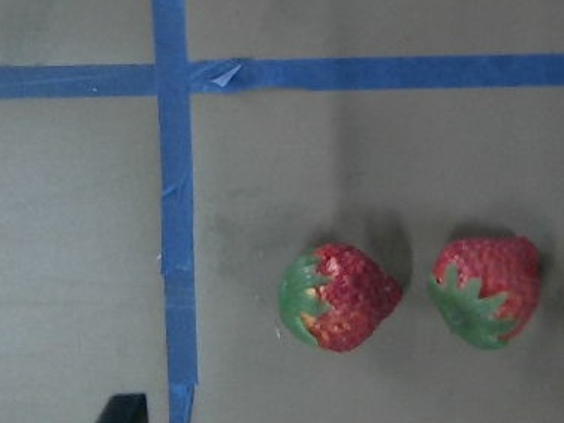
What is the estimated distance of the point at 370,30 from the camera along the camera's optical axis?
20.8cm

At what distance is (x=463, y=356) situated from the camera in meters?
0.233

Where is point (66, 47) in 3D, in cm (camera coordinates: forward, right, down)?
(21.2, -6.6, -5.0)

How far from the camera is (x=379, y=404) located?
23.8 cm

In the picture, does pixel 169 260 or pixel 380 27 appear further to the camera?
pixel 169 260

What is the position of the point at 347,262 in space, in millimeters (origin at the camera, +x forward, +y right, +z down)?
(204, 19, 15)

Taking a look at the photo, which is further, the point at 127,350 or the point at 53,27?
the point at 127,350

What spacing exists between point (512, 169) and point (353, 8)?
71 millimetres

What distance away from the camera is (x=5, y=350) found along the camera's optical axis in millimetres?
236

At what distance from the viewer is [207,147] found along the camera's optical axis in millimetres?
218

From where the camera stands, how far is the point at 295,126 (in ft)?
0.708

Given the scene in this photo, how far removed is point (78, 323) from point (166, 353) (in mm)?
30

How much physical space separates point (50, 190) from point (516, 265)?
0.477 ft

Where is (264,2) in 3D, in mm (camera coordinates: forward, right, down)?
(207, -5, -63)

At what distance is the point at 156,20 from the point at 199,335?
10.3 centimetres

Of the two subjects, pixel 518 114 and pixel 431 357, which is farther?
pixel 431 357

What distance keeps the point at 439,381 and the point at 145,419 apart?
0.393 ft

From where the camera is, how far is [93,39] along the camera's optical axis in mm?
211

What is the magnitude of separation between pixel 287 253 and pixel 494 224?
0.067m

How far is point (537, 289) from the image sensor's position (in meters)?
0.208

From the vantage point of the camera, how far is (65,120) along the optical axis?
0.713 ft
